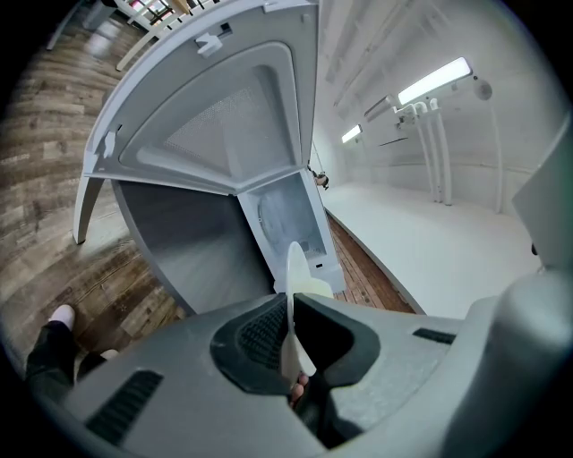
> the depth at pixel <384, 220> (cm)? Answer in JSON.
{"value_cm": 151.4}
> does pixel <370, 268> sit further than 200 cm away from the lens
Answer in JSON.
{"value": false}
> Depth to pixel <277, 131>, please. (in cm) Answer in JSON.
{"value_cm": 17.7}
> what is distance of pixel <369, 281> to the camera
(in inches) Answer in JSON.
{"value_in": 39.2}
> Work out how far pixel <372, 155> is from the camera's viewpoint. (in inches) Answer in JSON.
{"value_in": 115.0}
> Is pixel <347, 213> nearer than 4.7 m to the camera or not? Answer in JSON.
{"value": true}
